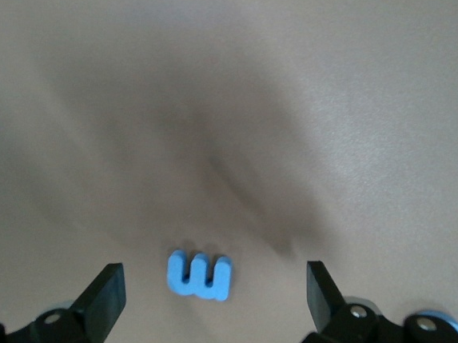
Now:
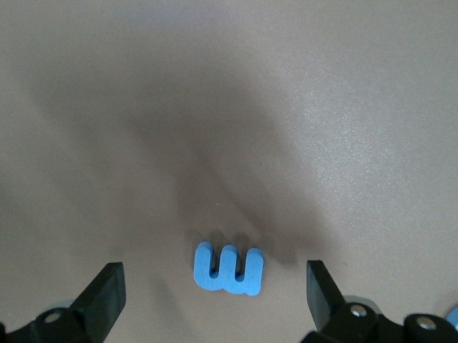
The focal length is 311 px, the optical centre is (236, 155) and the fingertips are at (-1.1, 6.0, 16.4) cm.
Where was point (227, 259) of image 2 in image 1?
[197, 267]
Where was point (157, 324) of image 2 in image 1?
[135, 325]
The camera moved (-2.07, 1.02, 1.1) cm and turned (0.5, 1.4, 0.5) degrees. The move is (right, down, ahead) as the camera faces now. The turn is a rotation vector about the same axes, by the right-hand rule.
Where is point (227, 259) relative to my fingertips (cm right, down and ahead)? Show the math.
Match in image 1: (197, 267)
Lens distortion: small
With the camera's turn undone = (197, 267) rotated by (-0.5, -1.4, -0.5) degrees = (190, 271)
Shift in x = 190 − 227 = -37 px
Pixels from centre = 190 − 236 = -46 px
Depth = (focal length × move right − pixels from centre × move ahead) ÷ shift = (311 × (-2.07) − (-46) × 1.1) ÷ (-37) = (-643.77 − (-50.6)) ÷ (-37) = -593.17 ÷ (-37) = 16.0 cm
Right of the camera = (x − centre x) × depth ÷ focal length = (227 − 236) × 16.0 ÷ 311 = -0.5 cm
Down from the camera = (y − centre y) × depth ÷ focal length = (259 − 155) × 16.0 ÷ 311 = 5.4 cm
From the fingertips = (right, down, depth) − fingertips = (-0.5, 5.4, 16.0) − (-1.1, 6.0, 16.4) = (0.6, -0.6, -0.4) cm
Between the fingers? yes
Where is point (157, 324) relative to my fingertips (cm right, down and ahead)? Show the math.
Match in image 1: (135, 325)
Lens distortion: small
With the camera's turn undone = (135, 325) rotated by (-0.5, -1.4, -0.5) degrees = (128, 331)
Shift in x = 128 − 157 = -29 px
Pixels from centre = 128 − 236 = -108 px
Depth = (focal length × move right − pixels from centre × move ahead) ÷ shift = (311 × (-2.07) − (-108) × 1.1) ÷ (-29) = (-643.77 − (-118.8)) ÷ (-29) = -524.97 ÷ (-29) = 18.1 cm
Right of the camera = (x − centre x) × depth ÷ focal length = (157 − 236) × 18.1 ÷ 311 = -4.6 cm
Down from the camera = (y − centre y) × depth ÷ focal length = (324 − 155) × 18.1 ÷ 311 = 9.8 cm
From the fingertips = (right, down, depth) − fingertips = (-4.6, 9.8, 18.1) − (-1.1, 6.0, 16.4) = (-3.5, 3.8, 1.7) cm
Between the fingers? no
